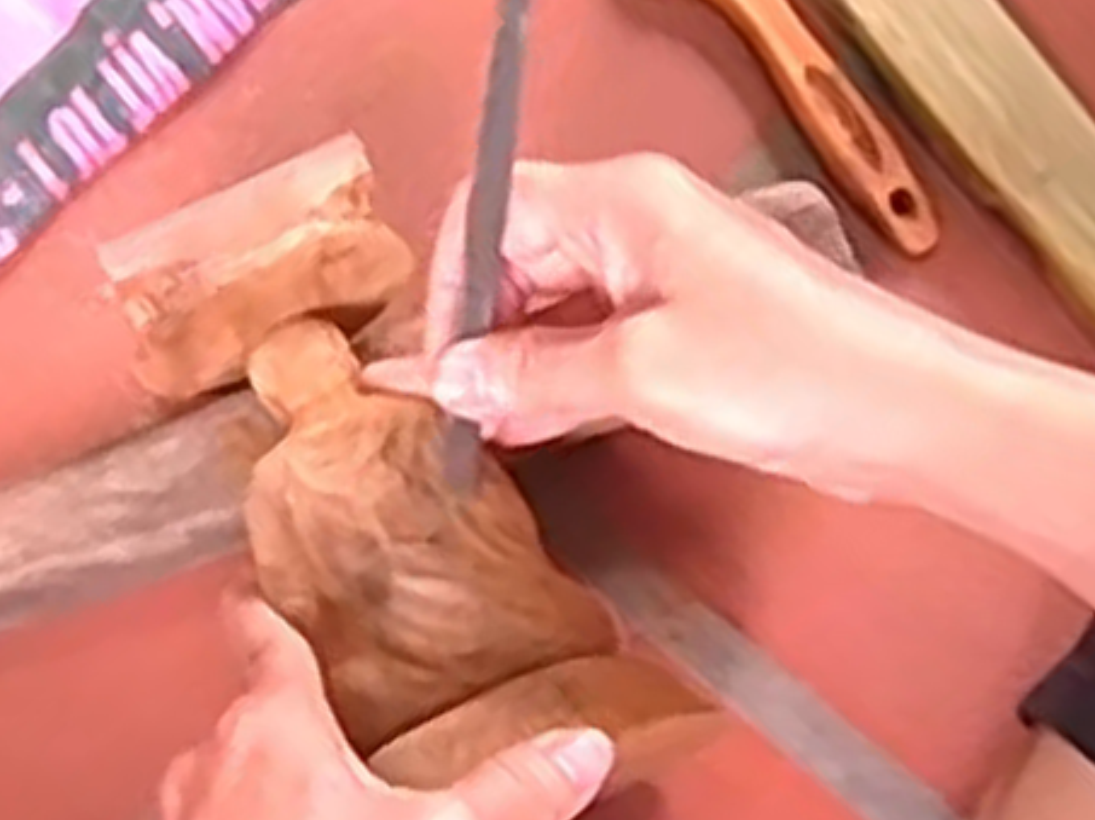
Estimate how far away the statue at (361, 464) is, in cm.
47.7
